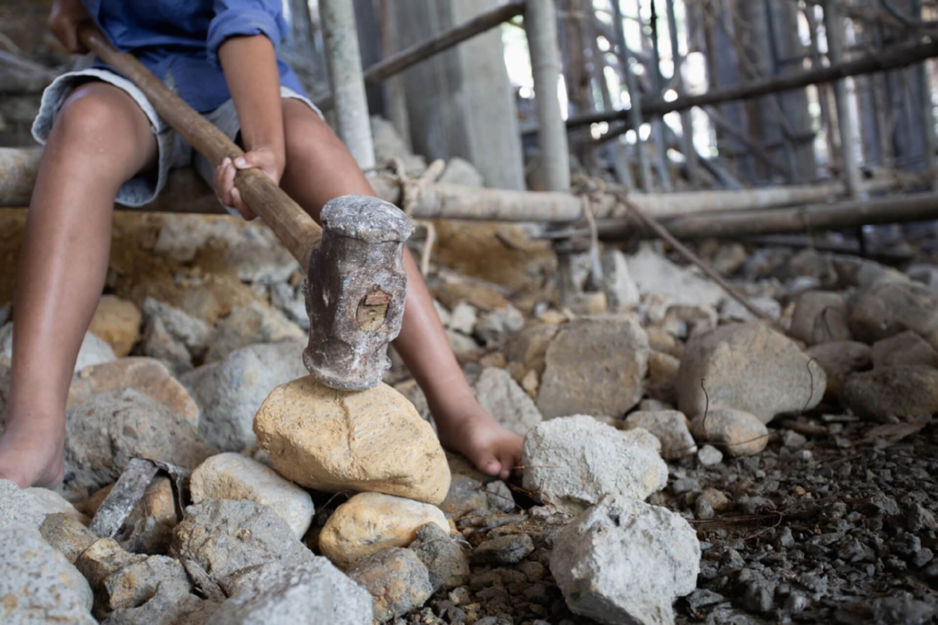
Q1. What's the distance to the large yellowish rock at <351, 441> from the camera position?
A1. Around 43.3 inches.

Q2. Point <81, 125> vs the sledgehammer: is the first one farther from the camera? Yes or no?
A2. Yes.

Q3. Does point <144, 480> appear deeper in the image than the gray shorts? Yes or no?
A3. No.

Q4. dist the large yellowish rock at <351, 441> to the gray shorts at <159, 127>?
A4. Around 22.3 inches.

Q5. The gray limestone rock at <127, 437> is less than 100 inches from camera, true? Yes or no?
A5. Yes.

